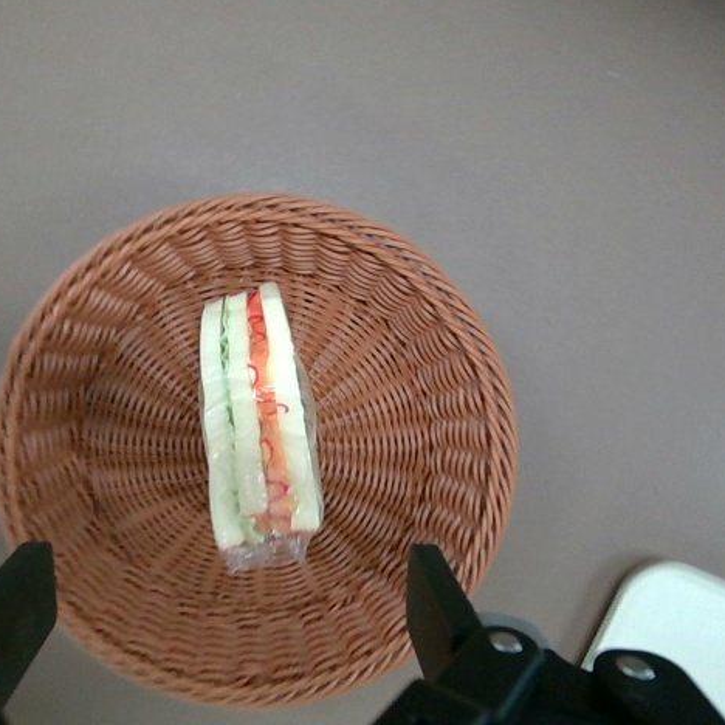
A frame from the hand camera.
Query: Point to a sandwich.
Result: column 257, row 431
